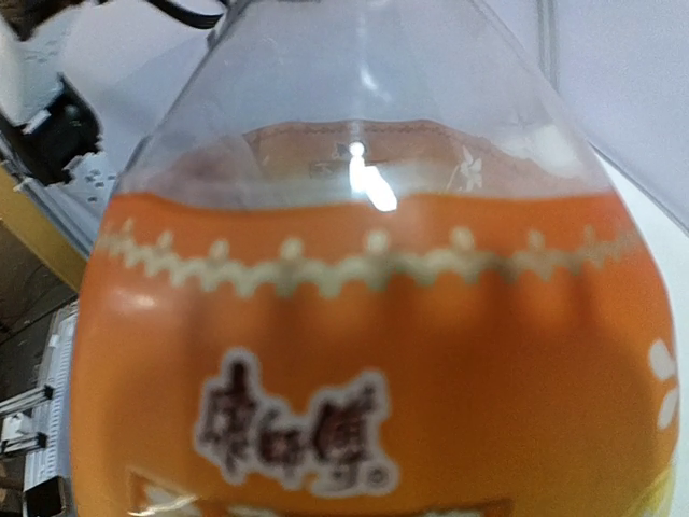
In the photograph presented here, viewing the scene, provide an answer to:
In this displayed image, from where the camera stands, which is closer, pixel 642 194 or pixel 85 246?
pixel 642 194

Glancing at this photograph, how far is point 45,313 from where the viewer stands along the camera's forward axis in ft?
7.945

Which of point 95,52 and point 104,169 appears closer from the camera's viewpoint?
point 104,169

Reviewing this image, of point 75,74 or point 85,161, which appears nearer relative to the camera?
point 85,161

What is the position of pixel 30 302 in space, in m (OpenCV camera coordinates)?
(-2.934, 0.409, 2.699)

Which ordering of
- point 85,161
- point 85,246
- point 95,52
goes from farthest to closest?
point 85,246, point 95,52, point 85,161

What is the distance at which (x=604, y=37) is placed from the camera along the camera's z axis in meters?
0.435

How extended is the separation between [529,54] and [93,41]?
0.816 meters

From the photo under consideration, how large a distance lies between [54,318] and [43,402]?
262 millimetres

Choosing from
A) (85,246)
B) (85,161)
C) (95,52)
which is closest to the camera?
(85,161)

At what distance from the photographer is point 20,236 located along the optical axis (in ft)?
4.005

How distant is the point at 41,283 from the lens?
279.9 cm

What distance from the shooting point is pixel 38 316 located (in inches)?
97.68

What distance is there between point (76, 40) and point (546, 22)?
83.9 cm

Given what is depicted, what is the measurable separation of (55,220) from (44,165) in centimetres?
40.0

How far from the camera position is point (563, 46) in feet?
1.788

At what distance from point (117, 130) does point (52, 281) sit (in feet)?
10.393

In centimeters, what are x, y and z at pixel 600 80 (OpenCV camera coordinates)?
(48.3, -32.8, 50.5)

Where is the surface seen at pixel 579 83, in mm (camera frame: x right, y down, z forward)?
(475, -344, 561)

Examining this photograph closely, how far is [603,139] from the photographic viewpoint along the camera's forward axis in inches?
22.13

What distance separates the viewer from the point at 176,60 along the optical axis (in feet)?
1.566

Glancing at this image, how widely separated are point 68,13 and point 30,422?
0.850 meters

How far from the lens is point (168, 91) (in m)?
0.508
